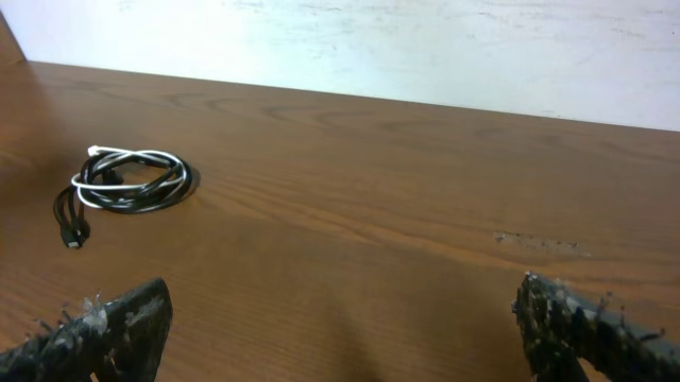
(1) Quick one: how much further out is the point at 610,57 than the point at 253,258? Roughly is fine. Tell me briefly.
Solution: Roughly 15 cm.
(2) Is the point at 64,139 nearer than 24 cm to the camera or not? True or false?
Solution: False.
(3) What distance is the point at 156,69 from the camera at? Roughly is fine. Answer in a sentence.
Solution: It's about 71 cm away.
